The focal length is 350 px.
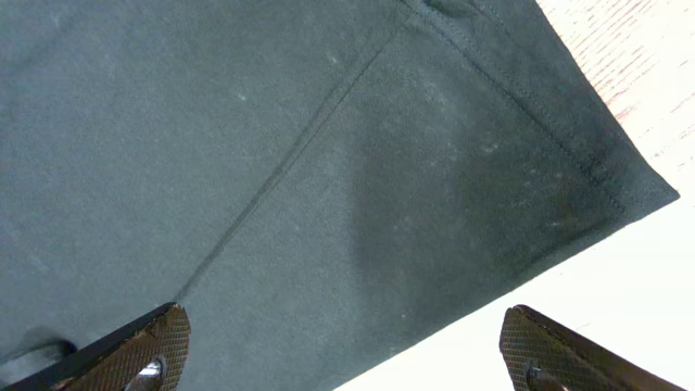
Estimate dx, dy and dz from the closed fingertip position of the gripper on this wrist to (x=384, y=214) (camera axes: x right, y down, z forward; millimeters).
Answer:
(24, -23, 109)

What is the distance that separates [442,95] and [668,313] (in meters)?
0.16

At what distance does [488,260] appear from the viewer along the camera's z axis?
0.20 m

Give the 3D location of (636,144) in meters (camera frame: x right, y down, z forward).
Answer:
(0.135, -0.023, 0.161)

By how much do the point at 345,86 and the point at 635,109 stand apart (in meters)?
0.14

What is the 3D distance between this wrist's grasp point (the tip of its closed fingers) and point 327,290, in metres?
0.14

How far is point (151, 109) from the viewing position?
227mm

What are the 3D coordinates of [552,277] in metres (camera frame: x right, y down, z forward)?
(0.112, 0.045, 0.188)

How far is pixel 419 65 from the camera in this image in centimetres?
17.7

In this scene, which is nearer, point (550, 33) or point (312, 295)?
point (550, 33)

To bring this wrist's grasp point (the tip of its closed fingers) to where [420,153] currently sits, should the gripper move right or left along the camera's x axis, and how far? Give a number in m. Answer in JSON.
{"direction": "right", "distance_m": 0.041}

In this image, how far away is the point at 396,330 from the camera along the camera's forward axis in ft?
0.73

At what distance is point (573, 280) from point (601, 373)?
14.9 centimetres

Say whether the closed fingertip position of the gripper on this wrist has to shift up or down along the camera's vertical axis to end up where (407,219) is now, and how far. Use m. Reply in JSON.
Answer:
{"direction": "up", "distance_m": 0.020}

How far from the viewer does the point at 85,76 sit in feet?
0.77

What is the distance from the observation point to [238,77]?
204 mm

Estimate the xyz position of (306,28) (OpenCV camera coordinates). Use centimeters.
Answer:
(-2.0, -8.8, 18.6)

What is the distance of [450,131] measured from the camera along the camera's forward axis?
0.596 feet

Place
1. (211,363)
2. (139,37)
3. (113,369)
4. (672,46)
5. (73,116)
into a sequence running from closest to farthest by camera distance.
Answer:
1. (113,369)
2. (672,46)
3. (139,37)
4. (73,116)
5. (211,363)

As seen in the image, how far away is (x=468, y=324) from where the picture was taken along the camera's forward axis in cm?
20.9

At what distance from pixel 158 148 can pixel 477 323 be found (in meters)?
0.23

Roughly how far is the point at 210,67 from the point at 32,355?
347mm

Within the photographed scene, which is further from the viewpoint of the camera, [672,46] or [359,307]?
[359,307]

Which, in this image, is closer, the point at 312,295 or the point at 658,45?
the point at 658,45

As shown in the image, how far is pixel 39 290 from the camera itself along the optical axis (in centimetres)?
31.1

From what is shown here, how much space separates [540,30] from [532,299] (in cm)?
13.8

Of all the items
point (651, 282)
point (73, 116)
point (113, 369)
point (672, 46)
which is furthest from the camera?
point (73, 116)
